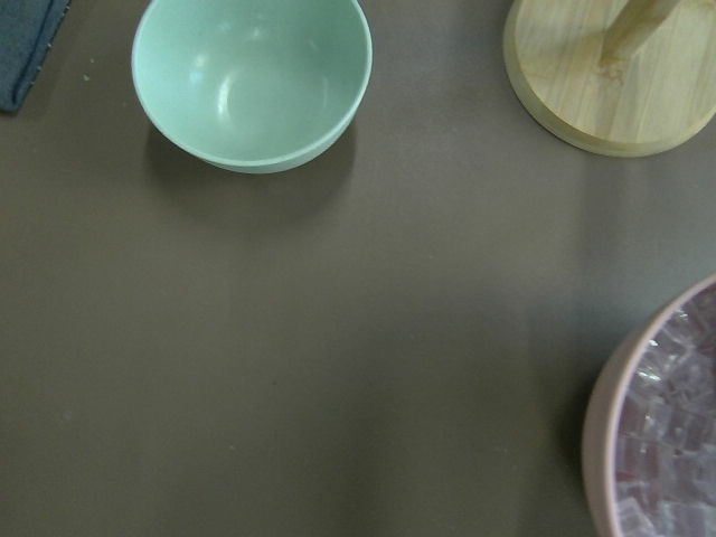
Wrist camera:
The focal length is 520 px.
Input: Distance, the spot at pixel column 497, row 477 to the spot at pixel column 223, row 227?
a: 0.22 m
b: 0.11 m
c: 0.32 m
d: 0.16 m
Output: a
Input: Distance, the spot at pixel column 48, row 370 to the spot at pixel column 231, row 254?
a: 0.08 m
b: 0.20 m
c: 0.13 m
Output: c
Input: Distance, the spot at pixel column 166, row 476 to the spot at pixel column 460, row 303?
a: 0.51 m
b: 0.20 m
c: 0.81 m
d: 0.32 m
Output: b
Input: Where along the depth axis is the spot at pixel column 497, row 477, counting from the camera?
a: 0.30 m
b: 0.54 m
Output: a
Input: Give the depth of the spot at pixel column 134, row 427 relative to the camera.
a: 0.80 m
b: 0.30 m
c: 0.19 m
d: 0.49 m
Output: b
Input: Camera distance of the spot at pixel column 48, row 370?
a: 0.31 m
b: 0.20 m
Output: a
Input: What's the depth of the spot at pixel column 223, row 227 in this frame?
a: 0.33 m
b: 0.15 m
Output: a
